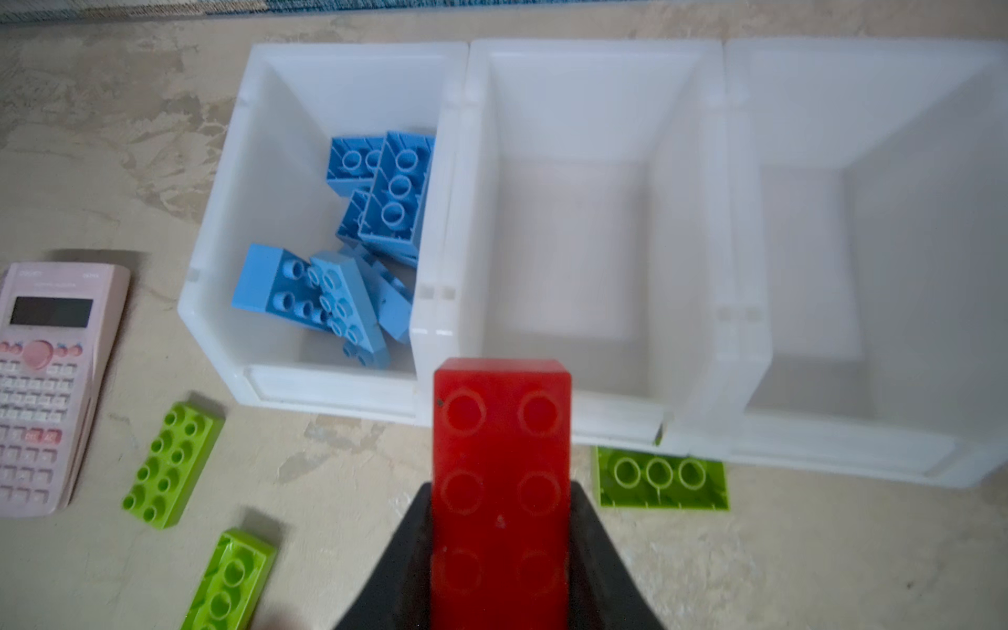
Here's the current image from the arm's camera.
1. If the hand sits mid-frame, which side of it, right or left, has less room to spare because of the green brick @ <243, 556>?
left
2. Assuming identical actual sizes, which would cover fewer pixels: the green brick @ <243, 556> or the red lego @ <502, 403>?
the green brick
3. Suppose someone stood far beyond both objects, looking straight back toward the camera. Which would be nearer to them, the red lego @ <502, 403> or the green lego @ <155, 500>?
the green lego
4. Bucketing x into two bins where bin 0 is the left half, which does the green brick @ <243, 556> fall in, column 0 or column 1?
column 0
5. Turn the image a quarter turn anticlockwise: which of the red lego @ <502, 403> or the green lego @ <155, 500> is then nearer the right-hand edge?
the green lego
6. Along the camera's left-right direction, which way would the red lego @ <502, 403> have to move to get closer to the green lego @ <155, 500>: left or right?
left
